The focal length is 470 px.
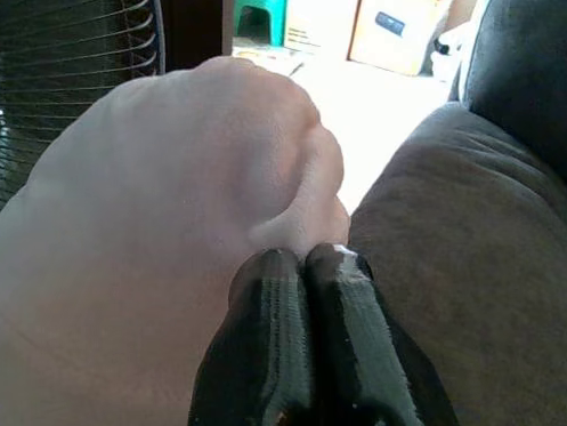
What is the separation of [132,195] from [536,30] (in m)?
0.643

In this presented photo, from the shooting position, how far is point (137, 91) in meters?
0.129

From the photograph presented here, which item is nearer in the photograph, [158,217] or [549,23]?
[158,217]

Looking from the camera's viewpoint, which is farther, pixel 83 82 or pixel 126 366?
pixel 83 82

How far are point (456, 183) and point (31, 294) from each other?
1.488ft

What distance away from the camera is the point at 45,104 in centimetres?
31.1

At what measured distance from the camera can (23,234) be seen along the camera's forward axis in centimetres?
13.8

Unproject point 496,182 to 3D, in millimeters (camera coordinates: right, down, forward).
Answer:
(235, -33, 521)

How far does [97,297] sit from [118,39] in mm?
223

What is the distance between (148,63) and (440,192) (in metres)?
0.316

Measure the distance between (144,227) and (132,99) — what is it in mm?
36

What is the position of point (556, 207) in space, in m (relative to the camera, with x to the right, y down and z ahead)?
(0.320, -0.006, 0.554)

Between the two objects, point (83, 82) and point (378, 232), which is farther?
point (378, 232)

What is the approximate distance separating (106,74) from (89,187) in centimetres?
20.4

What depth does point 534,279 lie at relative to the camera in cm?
40.2

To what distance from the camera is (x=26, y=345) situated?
132 mm

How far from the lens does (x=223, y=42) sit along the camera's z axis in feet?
3.081

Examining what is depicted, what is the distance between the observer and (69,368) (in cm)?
12.7

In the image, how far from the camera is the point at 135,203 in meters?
0.122

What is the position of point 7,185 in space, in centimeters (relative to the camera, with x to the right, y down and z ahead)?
(-20.1, -2.0, 32.9)

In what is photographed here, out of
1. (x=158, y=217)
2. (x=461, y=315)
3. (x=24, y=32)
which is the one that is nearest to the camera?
(x=158, y=217)

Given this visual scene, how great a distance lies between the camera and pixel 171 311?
11.7 centimetres

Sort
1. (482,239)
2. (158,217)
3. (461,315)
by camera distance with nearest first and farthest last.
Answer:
(158,217), (461,315), (482,239)
